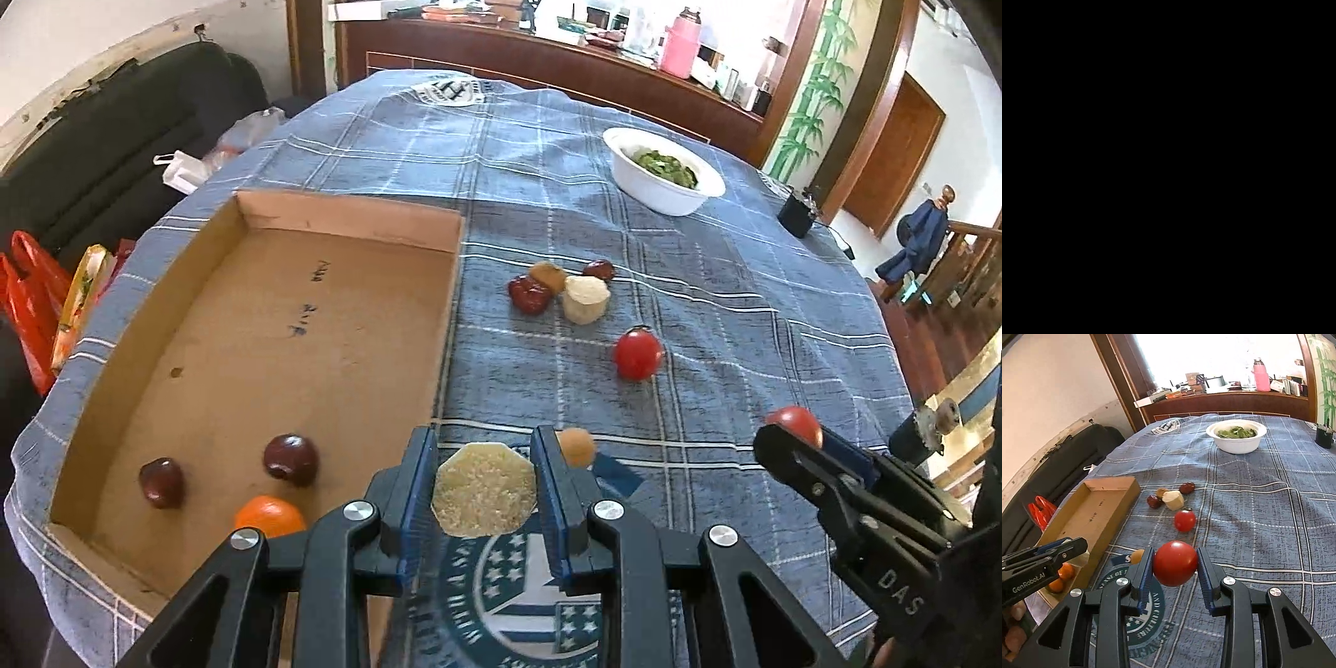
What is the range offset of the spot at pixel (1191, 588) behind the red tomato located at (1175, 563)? about 72 millimeters
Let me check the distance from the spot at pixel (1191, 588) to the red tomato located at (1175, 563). about 100 millimeters
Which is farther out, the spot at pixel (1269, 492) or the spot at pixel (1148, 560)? the spot at pixel (1269, 492)
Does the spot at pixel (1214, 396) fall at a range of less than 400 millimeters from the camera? no
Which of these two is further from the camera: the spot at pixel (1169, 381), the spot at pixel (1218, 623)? the spot at pixel (1169, 381)
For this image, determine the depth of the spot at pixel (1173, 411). about 963 millimeters
